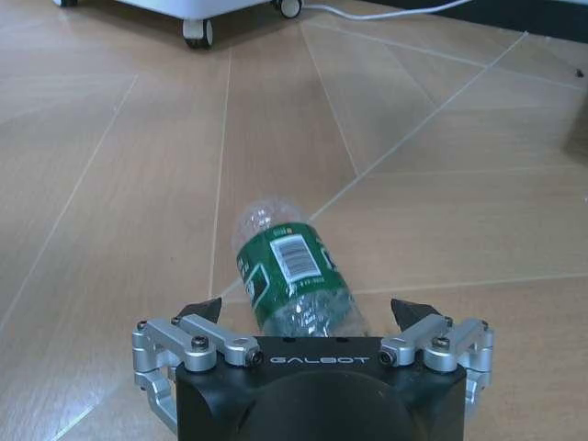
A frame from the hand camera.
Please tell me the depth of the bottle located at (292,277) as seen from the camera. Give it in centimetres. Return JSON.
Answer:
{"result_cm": 20.2}
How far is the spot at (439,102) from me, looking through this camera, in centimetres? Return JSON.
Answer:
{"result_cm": 49.5}
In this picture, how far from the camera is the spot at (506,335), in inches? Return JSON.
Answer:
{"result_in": 9.5}
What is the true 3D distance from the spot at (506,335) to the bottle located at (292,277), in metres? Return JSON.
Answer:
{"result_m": 0.158}
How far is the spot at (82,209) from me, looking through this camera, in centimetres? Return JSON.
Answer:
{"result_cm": 33.0}
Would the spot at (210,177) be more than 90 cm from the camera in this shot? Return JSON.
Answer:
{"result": false}
